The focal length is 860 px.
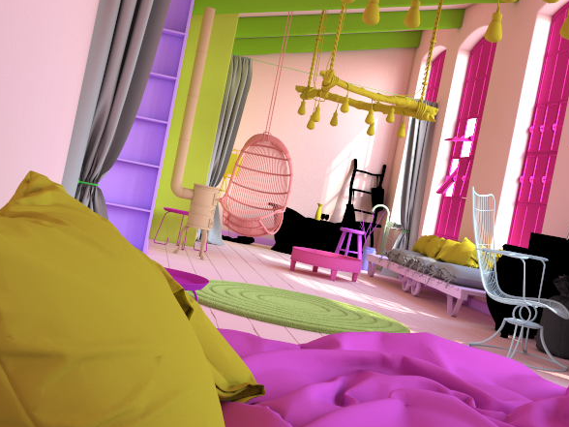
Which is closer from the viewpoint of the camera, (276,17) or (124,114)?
(124,114)

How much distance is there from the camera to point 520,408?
7.95ft

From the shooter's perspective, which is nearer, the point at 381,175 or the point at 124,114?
the point at 124,114

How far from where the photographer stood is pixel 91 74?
4.29 metres

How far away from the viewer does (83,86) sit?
427 cm

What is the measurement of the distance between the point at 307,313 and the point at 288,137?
27.6 feet

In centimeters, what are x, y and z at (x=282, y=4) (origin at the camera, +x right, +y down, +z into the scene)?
(-3, -251, 1028)

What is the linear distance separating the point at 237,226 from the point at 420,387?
812 cm

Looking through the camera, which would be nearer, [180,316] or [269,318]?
[180,316]

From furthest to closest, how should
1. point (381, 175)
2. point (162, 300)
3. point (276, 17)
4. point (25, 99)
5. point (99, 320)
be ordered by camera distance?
point (381, 175), point (276, 17), point (25, 99), point (162, 300), point (99, 320)

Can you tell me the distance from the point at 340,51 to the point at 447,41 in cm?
214

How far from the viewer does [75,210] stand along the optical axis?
175cm

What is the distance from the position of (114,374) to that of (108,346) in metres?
0.04

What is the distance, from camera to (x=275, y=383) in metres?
2.37

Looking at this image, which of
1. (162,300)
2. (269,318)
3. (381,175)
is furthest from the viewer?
(381,175)

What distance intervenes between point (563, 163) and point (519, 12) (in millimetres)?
2749

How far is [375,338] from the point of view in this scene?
2.99 m

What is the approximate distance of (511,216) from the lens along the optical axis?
10212mm

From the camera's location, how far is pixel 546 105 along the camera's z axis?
990 cm

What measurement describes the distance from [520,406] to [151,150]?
23.4 ft

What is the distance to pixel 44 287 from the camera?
1.24 metres

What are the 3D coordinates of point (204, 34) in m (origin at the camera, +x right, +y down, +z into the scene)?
(-0.90, -2.02, 9.68)

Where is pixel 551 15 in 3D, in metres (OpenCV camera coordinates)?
(3.15, -2.35, 10.15)
